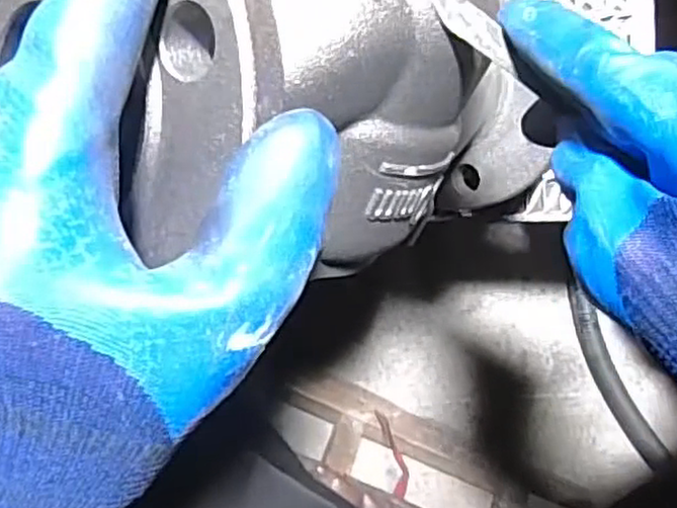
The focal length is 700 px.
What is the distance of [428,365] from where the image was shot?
0.710 metres

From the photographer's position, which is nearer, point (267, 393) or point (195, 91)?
point (195, 91)

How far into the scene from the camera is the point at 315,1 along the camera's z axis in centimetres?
23.5

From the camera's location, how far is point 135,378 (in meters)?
0.172

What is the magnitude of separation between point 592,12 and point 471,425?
1.393 feet

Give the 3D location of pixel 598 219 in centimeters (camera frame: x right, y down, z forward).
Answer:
(7.7, -1.0, 20.4)

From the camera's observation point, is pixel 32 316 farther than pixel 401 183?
No

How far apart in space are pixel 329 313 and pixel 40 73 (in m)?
0.534

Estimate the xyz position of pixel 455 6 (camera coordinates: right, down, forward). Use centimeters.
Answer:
(4.3, -9.0, 24.3)

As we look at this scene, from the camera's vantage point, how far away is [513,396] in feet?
2.333

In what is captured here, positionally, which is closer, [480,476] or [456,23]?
[456,23]

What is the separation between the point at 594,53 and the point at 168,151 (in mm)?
130

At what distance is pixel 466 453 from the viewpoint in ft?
2.257

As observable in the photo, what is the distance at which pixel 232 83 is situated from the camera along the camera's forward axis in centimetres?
17.1

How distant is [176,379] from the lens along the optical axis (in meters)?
0.175

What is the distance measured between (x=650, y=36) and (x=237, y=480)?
1.257 ft

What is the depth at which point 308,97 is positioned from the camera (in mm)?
235

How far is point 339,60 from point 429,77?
4.5 centimetres

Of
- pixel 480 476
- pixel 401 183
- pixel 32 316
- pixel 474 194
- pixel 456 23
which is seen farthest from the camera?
pixel 480 476

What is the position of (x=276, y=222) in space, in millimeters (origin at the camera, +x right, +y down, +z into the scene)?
(-14, -8, 166)

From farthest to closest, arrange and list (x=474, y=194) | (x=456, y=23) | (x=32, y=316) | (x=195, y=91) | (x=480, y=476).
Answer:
1. (x=480, y=476)
2. (x=474, y=194)
3. (x=456, y=23)
4. (x=195, y=91)
5. (x=32, y=316)

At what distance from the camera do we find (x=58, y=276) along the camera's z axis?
160 millimetres

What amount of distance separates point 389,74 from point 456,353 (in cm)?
49.5
